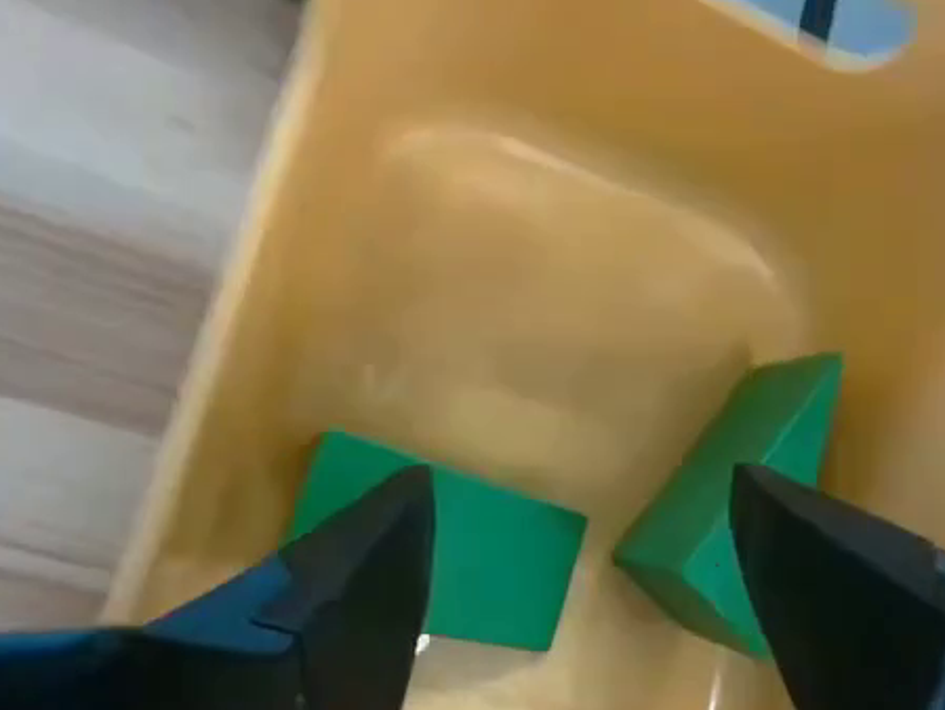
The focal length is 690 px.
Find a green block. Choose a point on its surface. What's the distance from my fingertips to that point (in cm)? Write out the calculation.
Where the fingertips would meet: at (593, 493), depth ≈ 10.9 cm
Green block: at (769, 432), depth ≈ 14.3 cm
Ahead = object depth − fingertip depth = 14.3 − 10.9 = 3.4 cm
Right of the fingertips ≈ 4.0 cm
Down from the fingertips ≈ -0.7 cm
Straight-line distance = √(ahead² + right² + down²) = √(3.4² + 4.0² + (-0.7)²) = 5.3 cm
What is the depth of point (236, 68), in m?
0.140
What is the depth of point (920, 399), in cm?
14.3
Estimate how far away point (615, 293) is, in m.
0.160
